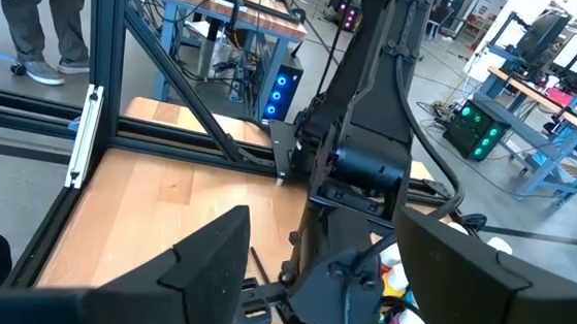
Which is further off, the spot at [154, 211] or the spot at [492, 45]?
The spot at [492, 45]
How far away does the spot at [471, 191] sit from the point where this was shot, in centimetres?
286 cm
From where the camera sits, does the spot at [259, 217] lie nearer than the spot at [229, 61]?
Yep
